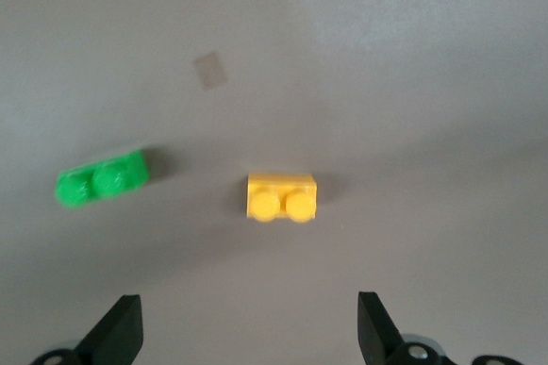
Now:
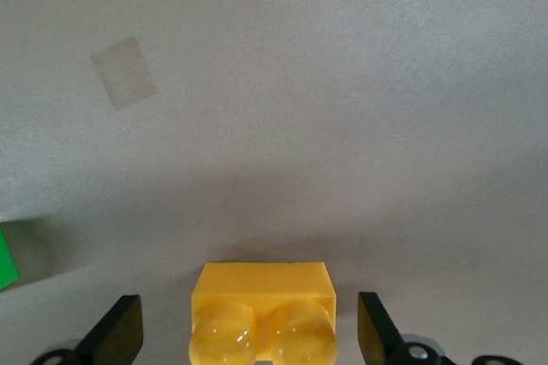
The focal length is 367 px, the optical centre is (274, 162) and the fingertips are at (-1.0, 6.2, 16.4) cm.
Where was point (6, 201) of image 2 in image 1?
[143, 137]
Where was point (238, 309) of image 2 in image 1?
[269, 190]
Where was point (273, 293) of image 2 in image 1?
[286, 185]
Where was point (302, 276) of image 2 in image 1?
[300, 178]
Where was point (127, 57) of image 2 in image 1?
[211, 62]
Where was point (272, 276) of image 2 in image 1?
[284, 179]
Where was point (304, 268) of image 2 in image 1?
[301, 176]
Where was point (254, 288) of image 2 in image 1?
[276, 182]
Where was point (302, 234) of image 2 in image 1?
[300, 159]
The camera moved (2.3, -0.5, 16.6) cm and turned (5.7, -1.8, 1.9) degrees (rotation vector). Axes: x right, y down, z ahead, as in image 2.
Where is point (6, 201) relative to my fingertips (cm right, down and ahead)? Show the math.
In image 1: (143, 137)
Lens distortion: small
Corrected for the turn = (143, 137) rotated by (-5.7, 1.8, -1.9) degrees = (156, 178)
Disparity in x = 156 - 6 = 150 px
Pixels from centre = 156 - 274 = -118 px
Depth = (focal length * move right - pixels from centre * move ahead) / disparity = (367 * 2.3 - (-118) * 16.6) / 150 = (844.1 - (-1958.8)) / 150 = 2802.9 / 150 = 18.7 cm
Right of the camera: about -13.9 cm
Down from the camera: about 2.0 cm
Offset = (right, down, depth) - fingertips = (-13.9, 2.0, 18.7) - (-1.0, 6.2, 16.4) = (-12.9, -4.2, 2.3) cm
If I closed now, would that point be between the fingertips? no
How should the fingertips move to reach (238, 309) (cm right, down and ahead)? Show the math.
In image 1: (269, 190)
Lens distortion: small
Corrected for the turn = (269, 190) rotated by (-5.7, 1.8, -1.9) degrees = (282, 227)
Disparity in y = 227 - 309 = -82 px
Pixels from centre = 227 - 162 = 65 px
Depth = (focal length * move down - pixels from centre * move ahead) / disparity = (367 * (-0.5) - 65 * 16.6) / (-82) = (-183.5 - 1079) / (-82) = -1262.5 / (-82) = 15.4 cm
Right of the camera = (x - centre x) * depth / focal length = (238 - 274) * 15.4 / 367 = -1.5 cm
Down from the camera = (y - centre y) * depth / focal length = (309 - 162) * 15.4 / 367 = 6.2 cm
Offset = (right, down, depth) - fingertips = (-1.5, 6.2, 15.4) - (-1.0, 6.2, 16.4) = (-0.5, 0.0, -1.0) cm
If I closed now, would that point be between the fingertips? yes
